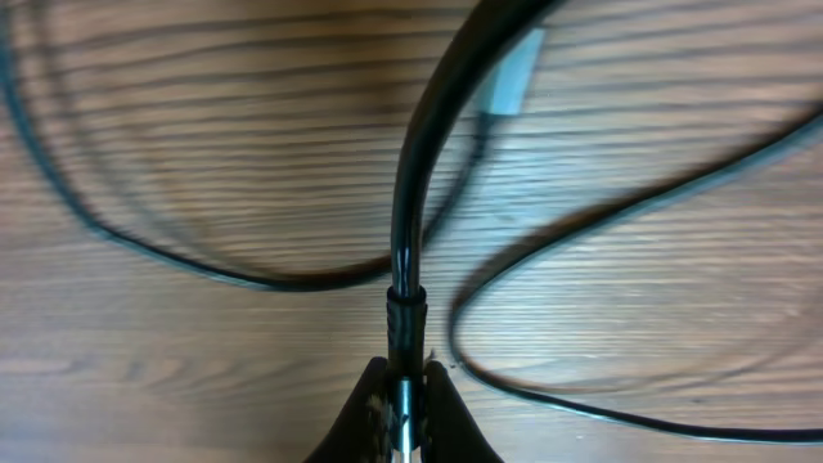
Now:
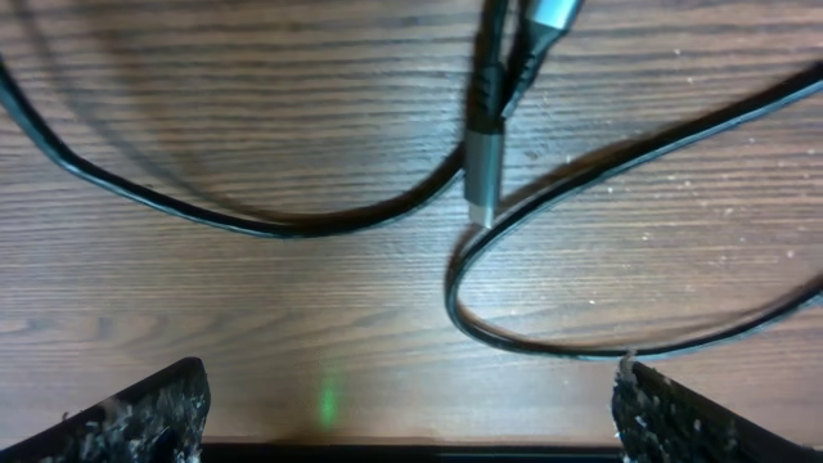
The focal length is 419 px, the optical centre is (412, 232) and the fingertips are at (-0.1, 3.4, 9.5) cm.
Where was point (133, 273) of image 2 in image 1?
[160, 321]
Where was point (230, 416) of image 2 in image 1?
[249, 456]
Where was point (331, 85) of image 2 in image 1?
[323, 162]
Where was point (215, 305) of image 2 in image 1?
[232, 351]
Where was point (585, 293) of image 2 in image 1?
[584, 348]
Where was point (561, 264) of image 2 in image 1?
[553, 318]
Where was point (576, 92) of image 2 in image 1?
[542, 163]
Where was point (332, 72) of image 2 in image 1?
[324, 151]
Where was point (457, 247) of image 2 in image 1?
[450, 301]
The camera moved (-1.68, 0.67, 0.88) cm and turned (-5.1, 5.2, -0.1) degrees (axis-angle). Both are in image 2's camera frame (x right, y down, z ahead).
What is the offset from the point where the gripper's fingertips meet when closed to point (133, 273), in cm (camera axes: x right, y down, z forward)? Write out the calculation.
In image 1: (160, 321)
Lens distortion: small
With the camera's turn undone = (160, 321) rotated by (5.1, -5.2, 0.1) degrees = (109, 286)
Disparity in x = 109 - 133 = -24 px
Pixels from centre = 109 - 412 = -303 px
Depth = (focal length · move right - pixels from centre · move ahead) / disparity = (419 · (-1.68) - (-303) · 0.88) / (-24) = (-703.92 - (-266.64)) / (-24) = -437.28 / (-24) = 18.2 cm
Right of the camera ≈ -12.3 cm
Down from the camera ≈ 1.8 cm
From the fingertips = (right, down, depth) - fingertips = (-12.3, 1.8, 18.2) - (-0.1, 3.4, 9.5) = (-12.2, -1.6, 8.7) cm
Would closing now pinch that exact spot? no
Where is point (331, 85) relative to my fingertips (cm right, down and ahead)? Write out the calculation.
In image 1: (323, 162)
Lens distortion: small
With the camera's turn undone = (323, 162) rotated by (5.1, -5.2, 0.1) degrees = (280, 121)
Disparity in x = 280 - 331 = -51 px
Pixels from centre = 280 - 412 = -132 px
Depth = (focal length · move right - pixels from centre · move ahead) / disparity = (419 · (-1.68) - (-132) · 0.88) / (-51) = (-703.92 - (-116.16)) / (-51) = -587.76 / (-51) = 11.5 cm
Right of the camera = (x - centre x) · depth / focal length = (331 - 412) · 11.5 / 419 = -2.2 cm
Down from the camera = (y - centre y) · depth / focal length = (85 - 232) · 11.5 / 419 = -4.0 cm
From the fingertips = (right, down, depth) - fingertips = (-2.2, -4.0, 11.5) - (-0.1, 3.4, 9.5) = (-2.1, -7.4, 2.0) cm
Would closing now pinch that exact spot? no
